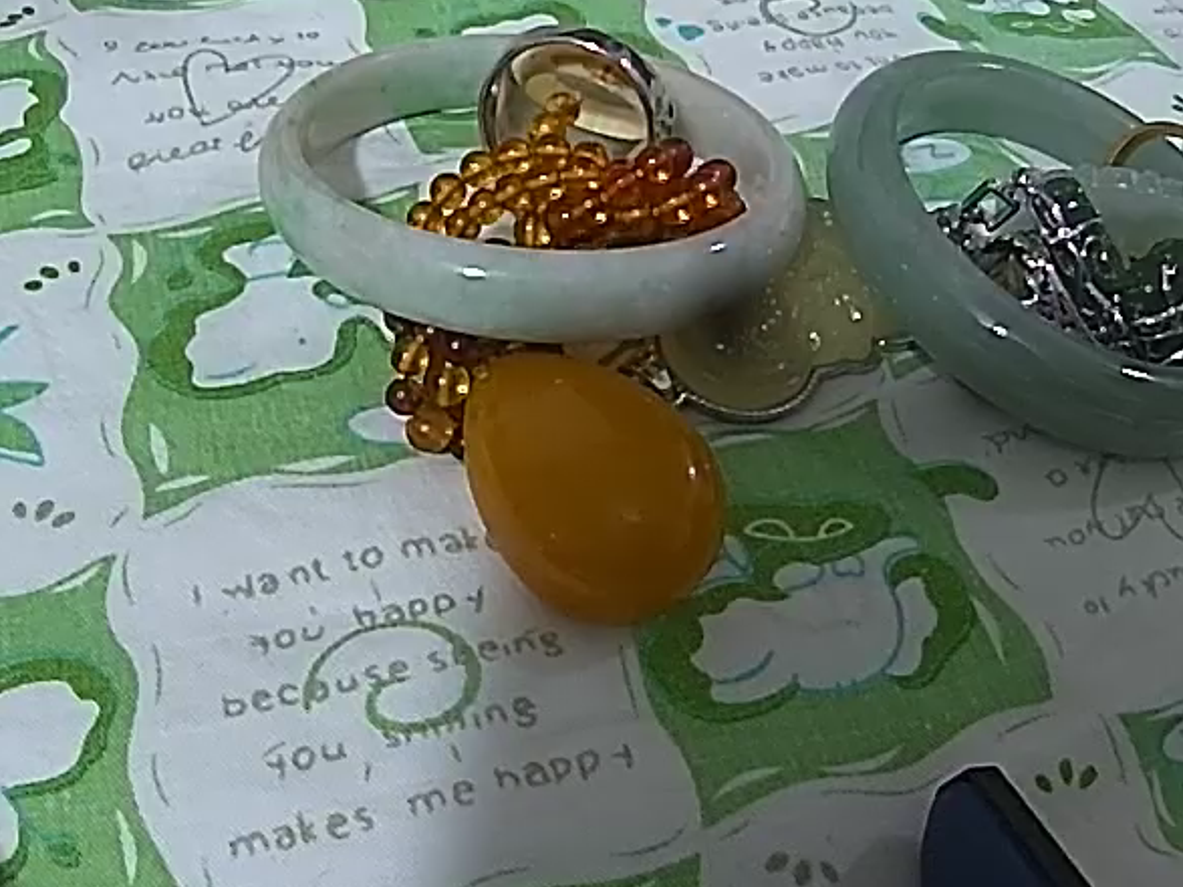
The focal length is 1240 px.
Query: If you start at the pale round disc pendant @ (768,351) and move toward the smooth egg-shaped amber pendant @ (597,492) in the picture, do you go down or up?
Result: Down
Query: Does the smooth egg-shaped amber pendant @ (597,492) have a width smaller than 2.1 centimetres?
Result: No
